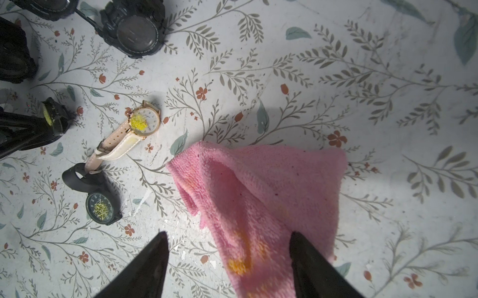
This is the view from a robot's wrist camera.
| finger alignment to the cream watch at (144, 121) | Left by 9 cm / up by 3 cm. |
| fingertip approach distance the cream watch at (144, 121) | 11 cm. |
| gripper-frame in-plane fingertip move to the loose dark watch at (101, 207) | Left by 16 cm / down by 7 cm. |
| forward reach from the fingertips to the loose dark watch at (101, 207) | 9 cm. |
